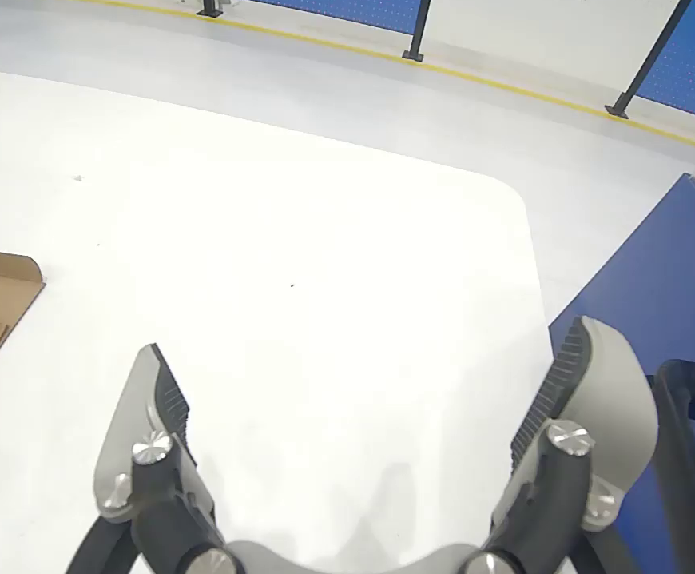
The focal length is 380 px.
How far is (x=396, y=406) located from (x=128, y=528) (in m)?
0.21

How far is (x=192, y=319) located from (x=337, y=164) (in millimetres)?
265

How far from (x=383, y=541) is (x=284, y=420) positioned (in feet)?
0.31

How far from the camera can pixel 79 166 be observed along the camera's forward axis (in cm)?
40.2

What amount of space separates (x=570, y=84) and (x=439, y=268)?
3048 millimetres

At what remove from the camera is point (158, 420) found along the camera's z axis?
0.09 m

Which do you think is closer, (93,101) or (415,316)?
(415,316)

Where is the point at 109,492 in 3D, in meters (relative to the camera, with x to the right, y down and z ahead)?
(-0.050, 0.044, 0.076)

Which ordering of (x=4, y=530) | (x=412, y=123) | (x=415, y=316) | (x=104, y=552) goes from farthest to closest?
(x=412, y=123) → (x=415, y=316) → (x=4, y=530) → (x=104, y=552)

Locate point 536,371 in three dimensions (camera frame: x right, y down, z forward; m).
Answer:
(0.157, 0.069, 0.307)

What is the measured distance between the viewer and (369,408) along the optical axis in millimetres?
266

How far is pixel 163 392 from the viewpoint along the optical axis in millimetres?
98

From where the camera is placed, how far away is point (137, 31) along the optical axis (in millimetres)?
2648

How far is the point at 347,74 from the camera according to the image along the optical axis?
2553 millimetres

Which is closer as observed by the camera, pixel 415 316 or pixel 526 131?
pixel 415 316

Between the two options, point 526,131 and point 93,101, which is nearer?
point 93,101

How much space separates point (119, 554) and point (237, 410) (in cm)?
18.1

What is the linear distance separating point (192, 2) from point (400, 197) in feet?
11.25

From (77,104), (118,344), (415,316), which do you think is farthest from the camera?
(77,104)

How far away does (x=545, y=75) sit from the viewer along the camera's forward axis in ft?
8.85

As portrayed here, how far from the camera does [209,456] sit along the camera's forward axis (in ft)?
0.75

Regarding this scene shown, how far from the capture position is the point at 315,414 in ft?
0.84

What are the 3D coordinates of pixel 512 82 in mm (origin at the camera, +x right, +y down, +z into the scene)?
(1170, -1417, 2774)
